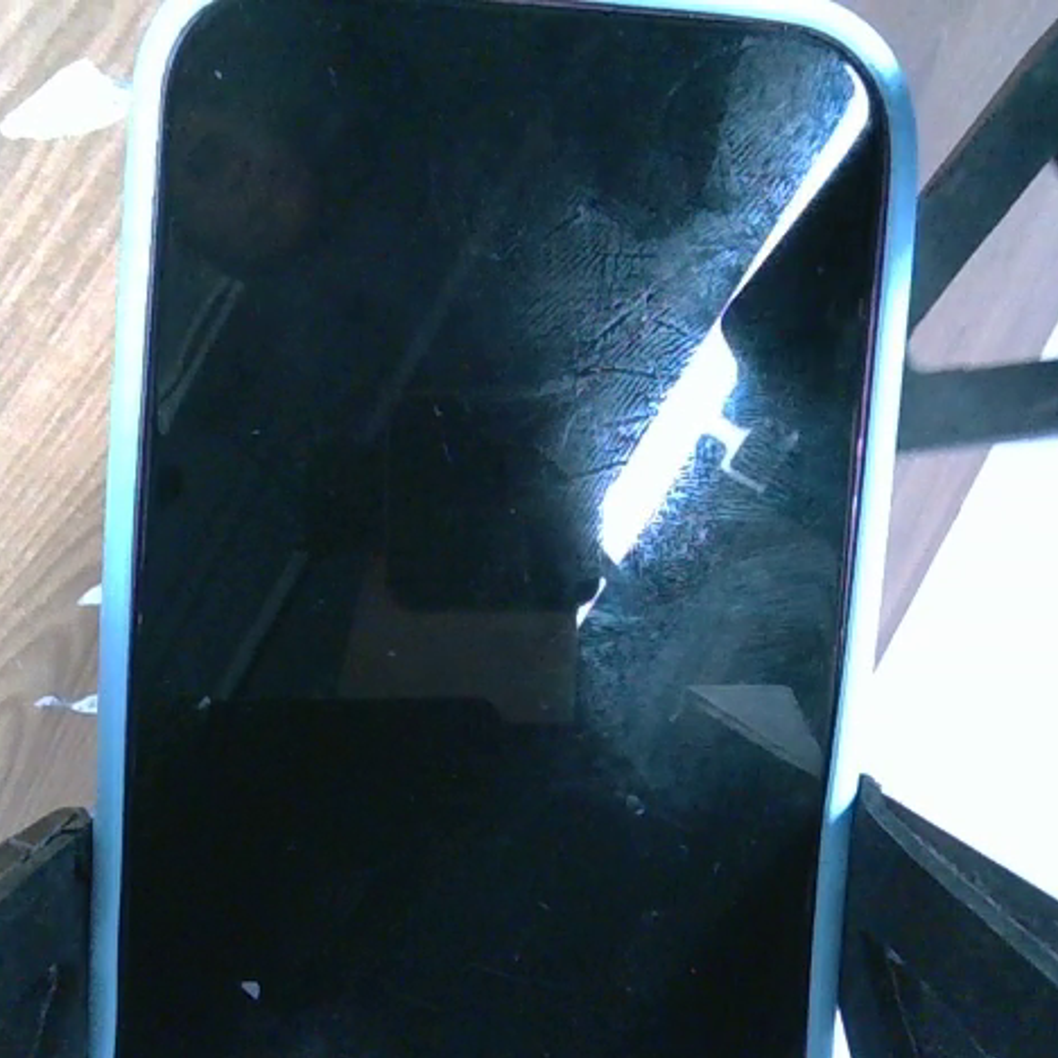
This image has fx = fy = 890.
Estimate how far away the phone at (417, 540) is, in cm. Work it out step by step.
True span ≈ 7.4 cm
Endpoints: (107, 531), (880, 554)
Apparent span = √((880 − 107)² + (554 − 531)²) = 773 px
Distance = focal length × true span / apparent span = 890 × 7.4 / 773 = 8.5 cm
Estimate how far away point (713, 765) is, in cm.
8.5
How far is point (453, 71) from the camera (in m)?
0.082
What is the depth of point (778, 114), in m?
0.082
